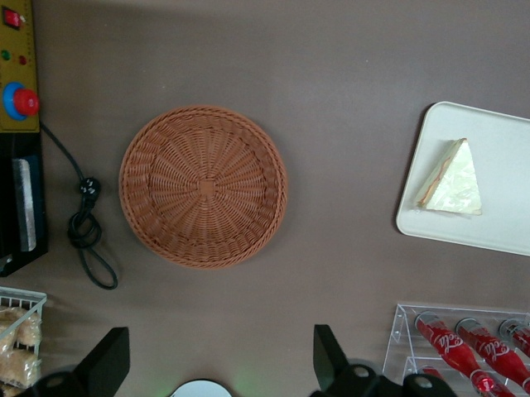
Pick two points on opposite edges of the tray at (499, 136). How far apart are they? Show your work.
Real span ≈ 26.8 cm
Edges: (461, 243), (484, 110)
Span in the image = √((484 − 461)² + (243 − 110)²) = 135 px
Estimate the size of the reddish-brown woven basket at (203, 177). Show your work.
Real span ≈ 29.0 cm
Edges: (120, 187), (286, 187)
Span in the image = 286 − 120 = 166 px
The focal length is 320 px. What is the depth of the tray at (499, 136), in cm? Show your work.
Distance from the camera = focal length × real span ÷ span in the image = 320 × 26.8 ÷ 135 = 63.5 cm
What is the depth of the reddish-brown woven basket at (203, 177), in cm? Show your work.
Distance from the camera = focal length × real span ÷ span in the image = 320 × 29.0 ÷ 166 = 55.9 cm
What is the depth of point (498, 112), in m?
0.616
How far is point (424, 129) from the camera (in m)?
0.614
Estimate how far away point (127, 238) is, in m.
0.630
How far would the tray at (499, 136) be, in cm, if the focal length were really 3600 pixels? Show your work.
Distance from the camera = focal length × real span ÷ span in the image = 3600 × 26.8 ÷ 135 = 714.7 cm
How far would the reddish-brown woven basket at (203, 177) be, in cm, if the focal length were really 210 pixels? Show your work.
Distance from the camera = focal length × real span ÷ span in the image = 210 × 29.0 ÷ 166 = 36.7 cm
